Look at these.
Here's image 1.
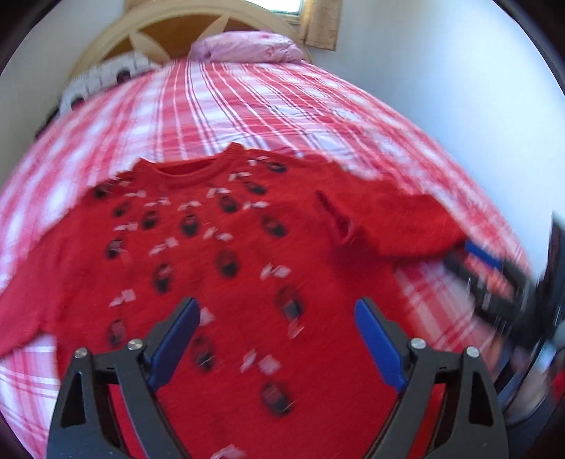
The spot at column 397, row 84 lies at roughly 1.197 metres from the camera.
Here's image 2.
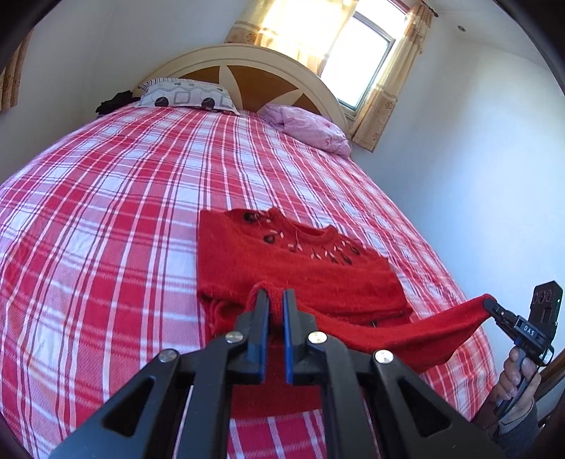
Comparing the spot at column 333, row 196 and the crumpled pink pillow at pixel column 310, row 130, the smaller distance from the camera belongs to the spot at column 333, row 196.
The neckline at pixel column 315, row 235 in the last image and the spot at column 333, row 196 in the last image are 0.296 metres apart.
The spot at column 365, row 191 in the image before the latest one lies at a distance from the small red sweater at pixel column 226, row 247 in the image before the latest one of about 0.203 metres.
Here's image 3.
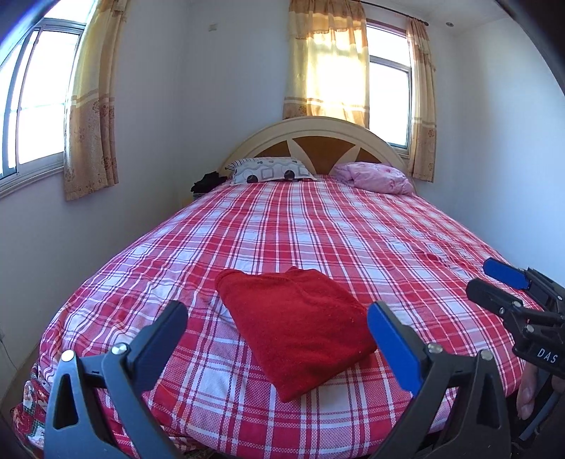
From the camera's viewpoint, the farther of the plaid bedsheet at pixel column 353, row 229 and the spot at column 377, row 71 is the spot at column 377, row 71.
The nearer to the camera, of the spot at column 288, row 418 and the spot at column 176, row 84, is the spot at column 288, row 418.
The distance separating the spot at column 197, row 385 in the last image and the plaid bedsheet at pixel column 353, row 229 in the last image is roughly 0.700 metres.
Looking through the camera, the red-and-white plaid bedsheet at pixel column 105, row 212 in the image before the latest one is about 0.279 metres away.
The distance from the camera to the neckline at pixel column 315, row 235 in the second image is 0.463 metres.
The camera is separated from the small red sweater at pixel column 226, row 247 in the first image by 0.206 metres.
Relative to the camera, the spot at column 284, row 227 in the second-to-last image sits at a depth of 0.424 metres.
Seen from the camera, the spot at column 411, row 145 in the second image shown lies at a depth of 1.736 metres.
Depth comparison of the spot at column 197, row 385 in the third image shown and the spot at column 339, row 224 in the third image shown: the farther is the spot at column 339, row 224 in the third image shown.
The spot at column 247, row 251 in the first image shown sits 0.205 metres from the camera.
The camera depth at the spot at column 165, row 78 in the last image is 1.403 metres.
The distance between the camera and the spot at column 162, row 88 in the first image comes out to 0.535 metres.
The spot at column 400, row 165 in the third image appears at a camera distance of 1.733 metres.
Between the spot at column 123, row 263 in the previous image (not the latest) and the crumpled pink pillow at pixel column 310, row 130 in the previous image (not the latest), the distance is 1.266 metres.
